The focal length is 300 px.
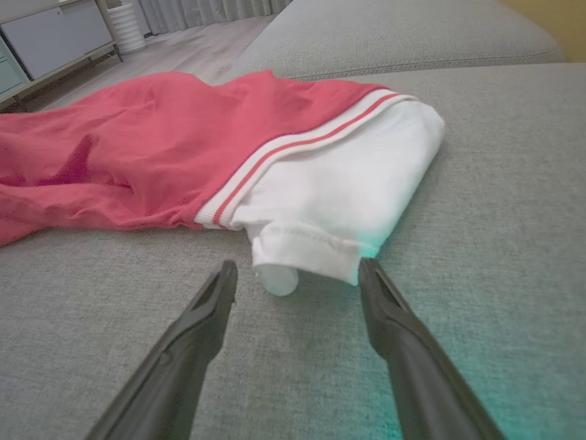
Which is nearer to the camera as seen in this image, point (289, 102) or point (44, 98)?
point (289, 102)

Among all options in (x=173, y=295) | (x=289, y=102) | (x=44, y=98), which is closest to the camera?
(x=173, y=295)

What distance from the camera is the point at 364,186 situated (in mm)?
144

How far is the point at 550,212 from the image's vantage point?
5.18 inches

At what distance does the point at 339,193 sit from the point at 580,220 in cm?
10.4

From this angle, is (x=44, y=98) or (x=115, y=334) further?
(x=44, y=98)

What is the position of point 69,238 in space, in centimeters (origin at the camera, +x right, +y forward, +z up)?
(-12.7, 16.9, -1.0)

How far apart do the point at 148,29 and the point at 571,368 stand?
4350 mm

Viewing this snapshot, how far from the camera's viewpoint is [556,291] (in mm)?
105

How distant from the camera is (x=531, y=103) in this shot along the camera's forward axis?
0.689 feet

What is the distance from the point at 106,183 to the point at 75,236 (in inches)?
1.43

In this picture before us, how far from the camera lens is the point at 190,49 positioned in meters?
2.52

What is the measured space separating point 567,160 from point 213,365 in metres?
0.20

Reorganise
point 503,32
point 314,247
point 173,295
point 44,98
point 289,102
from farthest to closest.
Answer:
point 44,98, point 503,32, point 289,102, point 173,295, point 314,247

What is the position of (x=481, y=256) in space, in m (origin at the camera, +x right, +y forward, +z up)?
(0.076, 0.120, -0.015)

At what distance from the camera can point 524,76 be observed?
0.835 feet

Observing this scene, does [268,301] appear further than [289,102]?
No

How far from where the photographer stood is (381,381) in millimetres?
93

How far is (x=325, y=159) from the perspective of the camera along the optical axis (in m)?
0.16

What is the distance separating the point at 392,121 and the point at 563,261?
0.10 m

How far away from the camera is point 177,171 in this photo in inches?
6.28

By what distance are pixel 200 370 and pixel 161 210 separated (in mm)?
105

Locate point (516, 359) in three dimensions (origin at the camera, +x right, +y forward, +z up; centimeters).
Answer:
(7.2, 9.2, -4.4)
